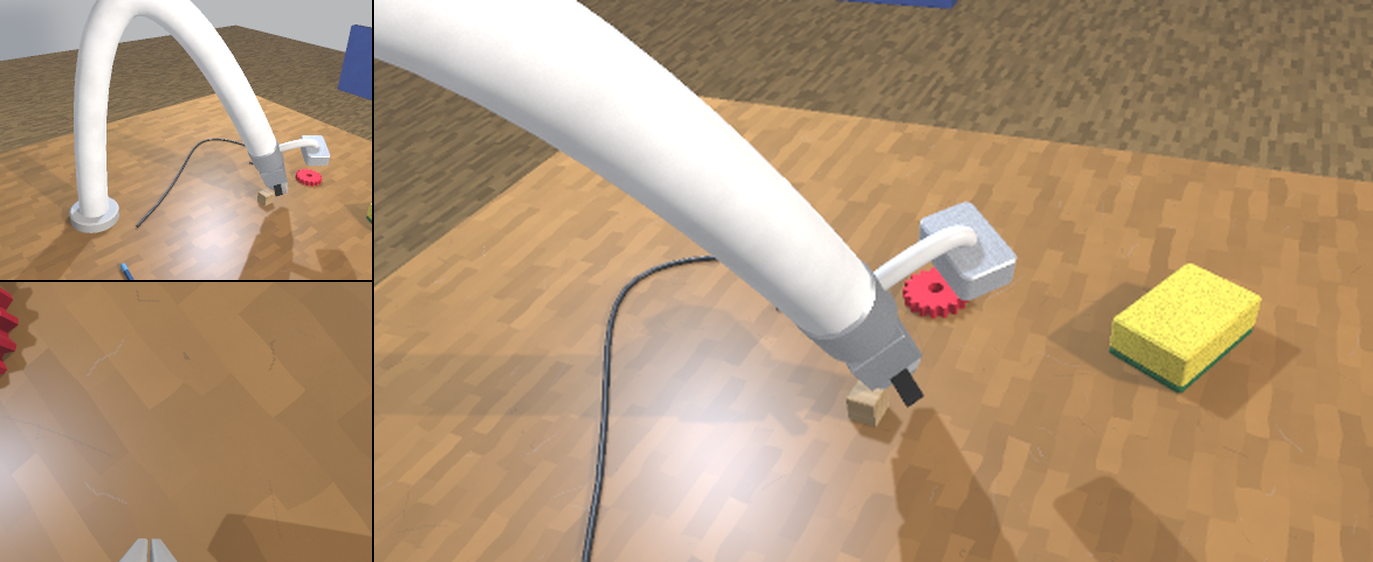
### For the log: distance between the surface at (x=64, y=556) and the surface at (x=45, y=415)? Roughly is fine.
5 cm

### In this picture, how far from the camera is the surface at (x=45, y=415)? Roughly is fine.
13 cm

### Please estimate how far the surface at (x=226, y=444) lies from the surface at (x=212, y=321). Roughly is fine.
4 cm

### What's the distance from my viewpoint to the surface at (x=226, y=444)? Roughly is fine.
12 cm

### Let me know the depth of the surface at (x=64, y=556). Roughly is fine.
13 cm

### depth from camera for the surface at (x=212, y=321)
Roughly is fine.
13 cm

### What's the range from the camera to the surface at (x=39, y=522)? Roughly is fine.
13 cm

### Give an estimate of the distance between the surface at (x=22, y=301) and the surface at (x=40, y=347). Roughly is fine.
2 cm

